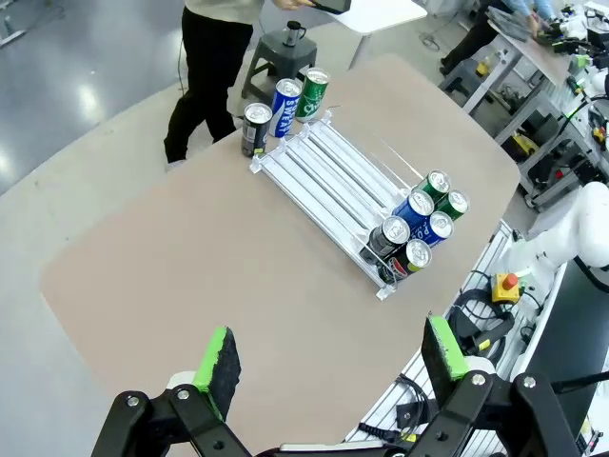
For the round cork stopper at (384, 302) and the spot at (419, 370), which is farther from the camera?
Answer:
Not in view
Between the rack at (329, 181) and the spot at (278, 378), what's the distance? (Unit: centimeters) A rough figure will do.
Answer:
Approximately 41 centimeters
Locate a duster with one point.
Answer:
Duster not visible
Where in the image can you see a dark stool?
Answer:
(283, 49)
